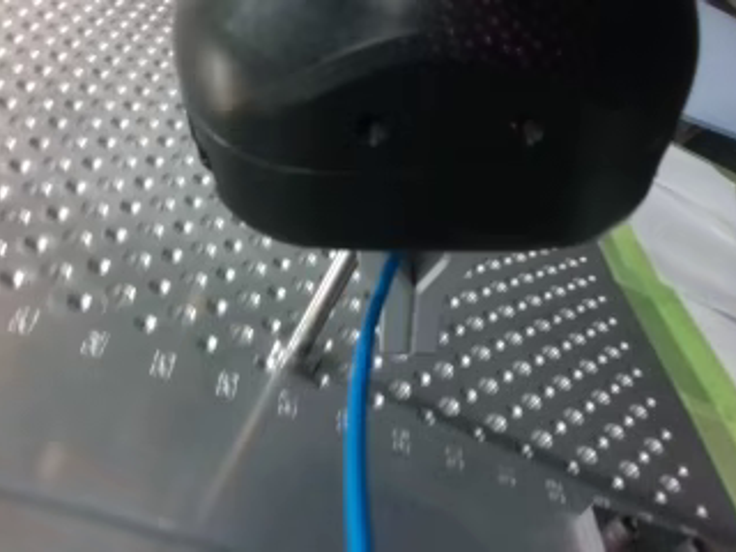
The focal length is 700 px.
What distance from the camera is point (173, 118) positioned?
331mm

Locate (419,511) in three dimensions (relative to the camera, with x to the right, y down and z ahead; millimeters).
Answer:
(15, 70, 207)

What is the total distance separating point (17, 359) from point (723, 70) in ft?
3.605

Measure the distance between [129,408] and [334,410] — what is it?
2.56 inches

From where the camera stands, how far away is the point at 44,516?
0.156 m

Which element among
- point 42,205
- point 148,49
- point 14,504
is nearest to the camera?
point 14,504

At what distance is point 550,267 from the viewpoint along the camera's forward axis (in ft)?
1.280

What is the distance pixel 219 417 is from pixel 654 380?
229mm

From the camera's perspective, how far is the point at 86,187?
260mm

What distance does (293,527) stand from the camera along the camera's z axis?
18.2 centimetres

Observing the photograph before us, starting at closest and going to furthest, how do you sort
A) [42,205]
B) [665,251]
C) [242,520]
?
1. [242,520]
2. [42,205]
3. [665,251]

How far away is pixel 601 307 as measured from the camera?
14.90 inches

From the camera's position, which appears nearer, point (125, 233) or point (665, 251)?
point (125, 233)

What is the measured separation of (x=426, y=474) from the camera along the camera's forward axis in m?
0.220

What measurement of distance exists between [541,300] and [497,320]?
4.8 cm

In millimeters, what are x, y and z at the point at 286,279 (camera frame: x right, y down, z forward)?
(-32, 1, 269)

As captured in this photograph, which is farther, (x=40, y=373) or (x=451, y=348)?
(x=451, y=348)

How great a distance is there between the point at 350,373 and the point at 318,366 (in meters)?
0.012

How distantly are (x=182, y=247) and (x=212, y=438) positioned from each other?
0.087m

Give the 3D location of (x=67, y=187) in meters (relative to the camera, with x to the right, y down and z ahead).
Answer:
(-0.111, -0.033, 0.258)

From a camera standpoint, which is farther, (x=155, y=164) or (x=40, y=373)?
(x=155, y=164)

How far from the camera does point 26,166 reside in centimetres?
25.6

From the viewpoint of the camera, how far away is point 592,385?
1.016 ft
